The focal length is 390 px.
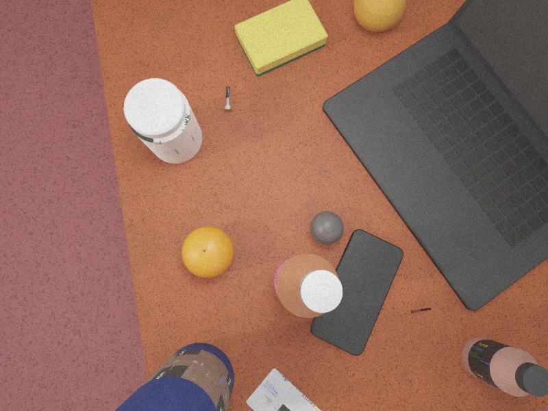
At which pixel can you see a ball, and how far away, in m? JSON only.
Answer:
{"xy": [327, 227], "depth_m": 0.478}

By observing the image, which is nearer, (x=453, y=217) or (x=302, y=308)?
(x=302, y=308)

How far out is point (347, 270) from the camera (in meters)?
0.505

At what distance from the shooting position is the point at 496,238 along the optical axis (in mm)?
511

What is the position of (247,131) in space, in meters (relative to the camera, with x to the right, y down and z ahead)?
(-0.036, -0.102, 0.539)

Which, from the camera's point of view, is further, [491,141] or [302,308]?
[491,141]

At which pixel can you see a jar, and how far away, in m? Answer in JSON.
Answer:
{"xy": [163, 120], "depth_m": 0.420}

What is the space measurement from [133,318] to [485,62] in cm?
115.8

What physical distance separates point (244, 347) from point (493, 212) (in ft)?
1.209

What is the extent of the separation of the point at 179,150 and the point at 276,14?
0.237 meters

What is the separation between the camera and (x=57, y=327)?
1.235m

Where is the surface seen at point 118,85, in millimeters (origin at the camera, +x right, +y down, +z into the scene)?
(-216, -167, 546)

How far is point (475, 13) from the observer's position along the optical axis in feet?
1.700

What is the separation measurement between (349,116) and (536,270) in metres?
0.320

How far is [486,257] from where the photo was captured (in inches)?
19.98

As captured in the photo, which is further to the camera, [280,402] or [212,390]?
[280,402]

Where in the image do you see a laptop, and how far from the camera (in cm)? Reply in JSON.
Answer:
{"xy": [462, 142], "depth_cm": 53.0}

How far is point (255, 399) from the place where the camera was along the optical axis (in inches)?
19.10

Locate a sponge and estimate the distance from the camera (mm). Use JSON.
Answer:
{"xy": [281, 35], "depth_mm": 534}

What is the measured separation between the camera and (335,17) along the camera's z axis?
0.569 metres

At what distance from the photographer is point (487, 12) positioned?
0.504 meters
